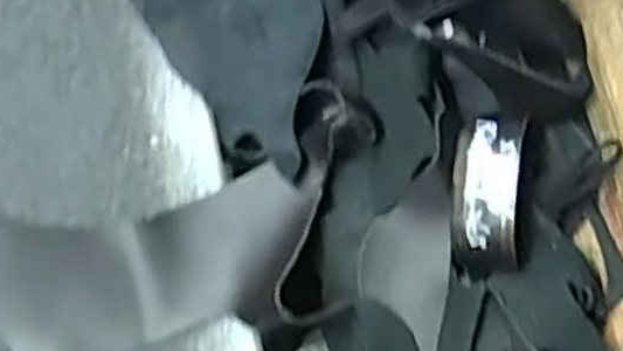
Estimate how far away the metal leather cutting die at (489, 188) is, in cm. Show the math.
Endpoints: (491, 119), (483, 277)
Actual span ≈ 7.7 cm
Span in the image = √((491 - 483)² + (277 - 119)²) = 158 px
Focal length ≈ 920 px
Distance from the camera = focal length · actual span / span in the image = 920 · 7.7 / 158 = 44.8 cm
